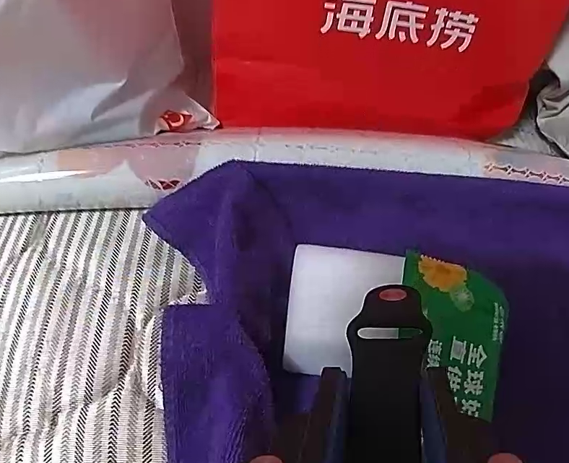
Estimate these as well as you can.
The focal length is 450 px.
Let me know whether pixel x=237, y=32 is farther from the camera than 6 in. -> yes
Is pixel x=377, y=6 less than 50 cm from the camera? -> yes
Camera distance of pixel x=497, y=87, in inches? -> Depth: 10.8 in.
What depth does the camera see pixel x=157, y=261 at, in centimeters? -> Pixel x=157, y=261 sits about 22.7 cm away.
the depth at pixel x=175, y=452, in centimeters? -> I'd say 14.3 cm.
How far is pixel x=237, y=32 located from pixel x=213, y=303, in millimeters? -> Roughly 173 mm in a straight line.
